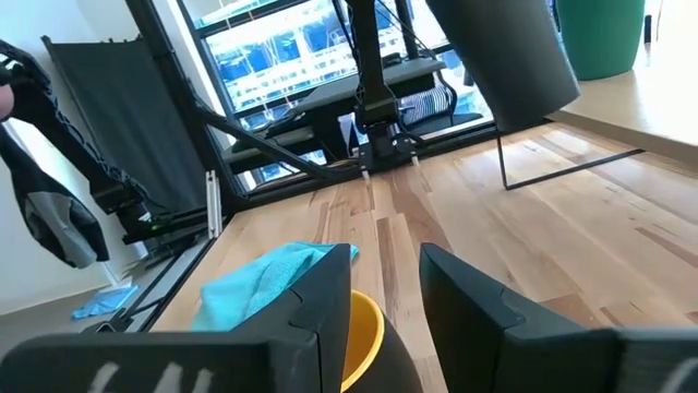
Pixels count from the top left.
Depth-wise, which is further back, the mug at (360, 328) or pixel (323, 138)? Use a full sentence.

Looking at the mug at (360, 328) and pixel (323, 138), the one further back is pixel (323, 138).

Can you see whether pixel (437, 275) or pixel (677, 111) is farther from the camera? Use a full sentence.

Of pixel (437, 275) and pixel (677, 111), the one sitting further away is pixel (677, 111).

Give me the depth of pixel (10, 293). A rough figure will do. Use a full sentence.

From where the picture was taken, pixel (10, 293) is about 261cm away.

Which is further into the scene, pixel (433, 298) or pixel (352, 94)? Use a full sentence.

Of pixel (433, 298) and pixel (352, 94), the camera is farther from pixel (352, 94).

I'd like the distance from the camera to pixel (358, 265). A rough figure will do. Use a full sentence.

The image puts pixel (358, 265) at a depth of 46cm.

Calculate the distance from the mug at (360, 328) to pixel (352, 94). A rough figure will do. Use a full sentence.

distance from the mug at (360, 328) to pixel (352, 94) is roughly 90cm

Quick check: how far is pixel (433, 298) from pixel (323, 138)? A rough figure will do. Use a full sentence.

From pixel (433, 298) to pixel (323, 138) it is 103cm.

